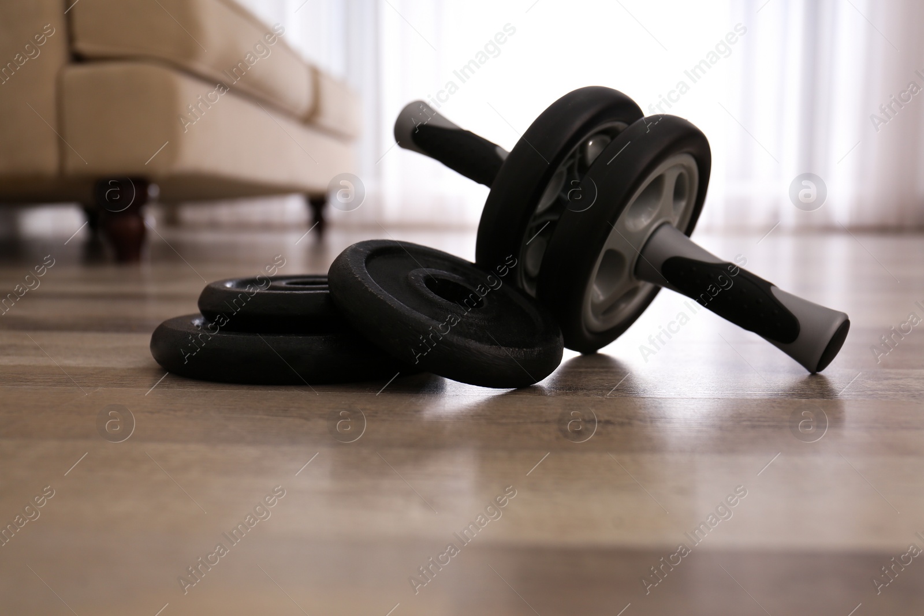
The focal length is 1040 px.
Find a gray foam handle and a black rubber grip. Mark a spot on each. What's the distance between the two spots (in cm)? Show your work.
Gray foam handle: at (744, 297), depth ≈ 56.9 cm
Black rubber grip: at (733, 295), depth ≈ 57.0 cm
Gap across the image ≈ 0.6 cm
Depth gap = 57.0 − 56.9 = 0.1 cm
Straight-line distance = √(gap across the image² + depth gap²) = √(0.6² + 0.1²) = 0.6 cm
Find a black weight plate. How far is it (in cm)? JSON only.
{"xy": [267, 355], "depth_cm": 52.2}
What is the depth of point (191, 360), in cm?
53.4
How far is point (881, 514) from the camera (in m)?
0.389
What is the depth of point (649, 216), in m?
0.601
